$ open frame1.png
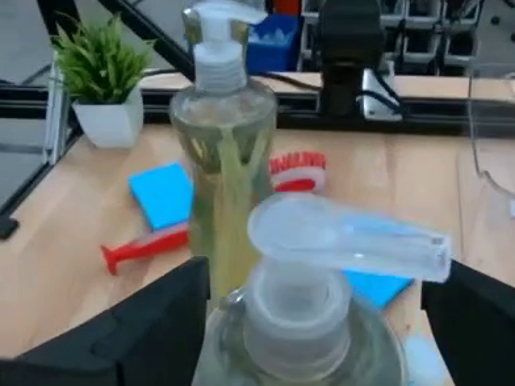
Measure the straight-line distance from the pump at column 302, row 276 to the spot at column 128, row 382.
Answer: 0.05 meters
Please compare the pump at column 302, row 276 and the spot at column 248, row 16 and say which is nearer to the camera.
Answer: the pump at column 302, row 276
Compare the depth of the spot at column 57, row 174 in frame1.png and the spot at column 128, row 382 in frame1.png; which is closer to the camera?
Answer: the spot at column 128, row 382 in frame1.png
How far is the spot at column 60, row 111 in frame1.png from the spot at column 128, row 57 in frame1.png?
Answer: 0.12 meters
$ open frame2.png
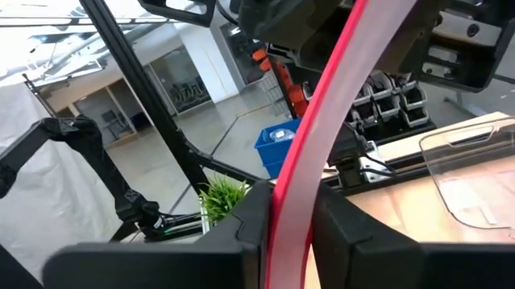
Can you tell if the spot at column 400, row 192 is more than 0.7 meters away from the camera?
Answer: no
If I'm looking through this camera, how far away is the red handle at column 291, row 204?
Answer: 0.08 meters
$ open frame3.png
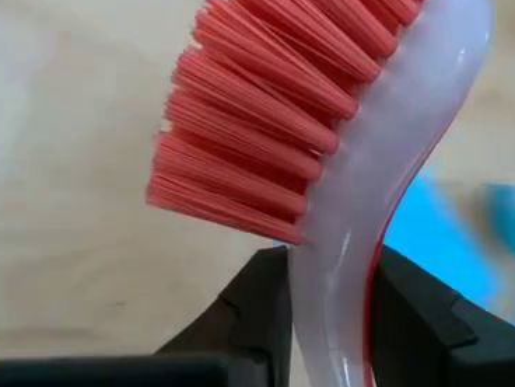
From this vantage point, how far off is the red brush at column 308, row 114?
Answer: 0.08 meters
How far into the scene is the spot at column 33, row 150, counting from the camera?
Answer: 0.15 meters
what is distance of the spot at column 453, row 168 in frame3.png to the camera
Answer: 0.22 meters
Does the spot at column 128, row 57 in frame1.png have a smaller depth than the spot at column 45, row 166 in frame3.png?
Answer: no
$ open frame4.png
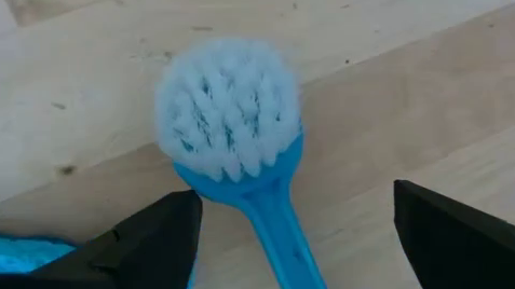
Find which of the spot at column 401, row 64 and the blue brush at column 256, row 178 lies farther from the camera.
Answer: the spot at column 401, row 64
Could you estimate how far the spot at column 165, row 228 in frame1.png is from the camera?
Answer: 0.42 meters
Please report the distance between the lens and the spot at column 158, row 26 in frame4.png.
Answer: 0.11 meters
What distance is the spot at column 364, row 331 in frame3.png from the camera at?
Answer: 0.09 meters
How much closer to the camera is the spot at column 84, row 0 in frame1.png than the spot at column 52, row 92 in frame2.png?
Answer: 4.06 meters
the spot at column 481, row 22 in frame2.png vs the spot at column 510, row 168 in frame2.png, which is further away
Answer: the spot at column 510, row 168 in frame2.png
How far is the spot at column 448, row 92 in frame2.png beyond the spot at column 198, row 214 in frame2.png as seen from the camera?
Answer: 1.90 meters
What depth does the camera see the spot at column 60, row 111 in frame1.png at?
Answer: 0.56 meters
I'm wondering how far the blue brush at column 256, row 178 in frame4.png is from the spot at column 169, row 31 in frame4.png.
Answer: 0.05 meters
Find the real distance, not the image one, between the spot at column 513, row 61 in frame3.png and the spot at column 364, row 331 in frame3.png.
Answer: 0.23 meters
